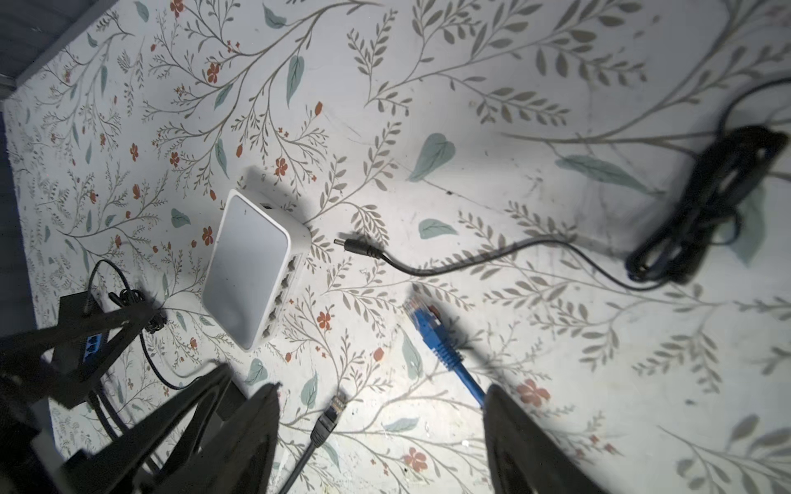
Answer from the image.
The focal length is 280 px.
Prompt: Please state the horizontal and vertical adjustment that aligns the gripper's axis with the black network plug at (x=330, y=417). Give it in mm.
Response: 36 mm left; 113 mm down

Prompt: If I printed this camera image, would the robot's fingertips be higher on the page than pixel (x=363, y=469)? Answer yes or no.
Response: yes

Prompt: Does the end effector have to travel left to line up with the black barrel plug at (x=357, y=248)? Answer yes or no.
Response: yes

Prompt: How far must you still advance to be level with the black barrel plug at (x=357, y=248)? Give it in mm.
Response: ~99 mm

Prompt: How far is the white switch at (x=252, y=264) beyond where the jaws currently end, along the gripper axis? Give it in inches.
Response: ~4.5 in

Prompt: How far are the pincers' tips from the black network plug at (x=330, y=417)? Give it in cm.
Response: ~13.5 cm

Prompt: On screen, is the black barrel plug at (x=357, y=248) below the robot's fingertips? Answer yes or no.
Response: no

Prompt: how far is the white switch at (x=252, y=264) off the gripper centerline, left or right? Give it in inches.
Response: 3.6 in left

